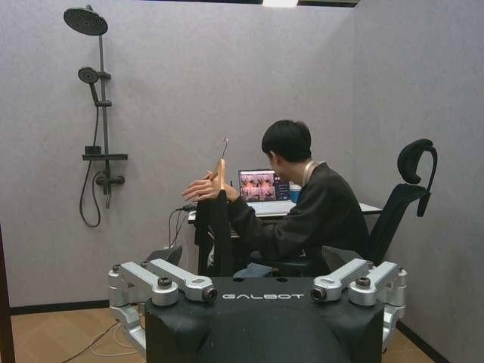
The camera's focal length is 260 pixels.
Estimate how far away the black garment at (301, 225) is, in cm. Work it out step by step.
Actual span ~ 42.4 cm
Edges: (250, 247), (358, 203)
Span in pixels = sqrt((358 - 250)**2 + (247 - 203)**2) = 117 px
Depth = focal length * actual span / span in pixels = 260 * 42.4 / 117 = 94.2 cm
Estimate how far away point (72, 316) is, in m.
1.746
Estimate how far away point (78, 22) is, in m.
1.416
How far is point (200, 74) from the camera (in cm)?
180.7
